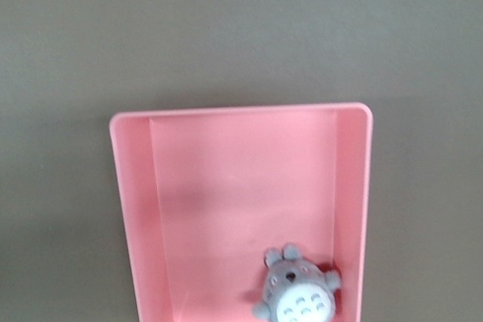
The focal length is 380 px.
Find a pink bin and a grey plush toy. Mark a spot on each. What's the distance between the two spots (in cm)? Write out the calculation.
Pink bin: pixel (222, 185), depth ~ 46.9 cm
Grey plush toy: pixel (297, 304), depth ~ 44.5 cm
Difference in the image plane ~ 16.5 cm
Depth difference = 46.9 - 44.5 = 2.4 cm
Distance = sqrt(difference in the image plane**2 + depth difference**2) = sqrt(16.5**2 + 2.4**2) = 16.7 cm
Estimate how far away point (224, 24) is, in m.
0.411
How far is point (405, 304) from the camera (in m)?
0.521
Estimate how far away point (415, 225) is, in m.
0.485
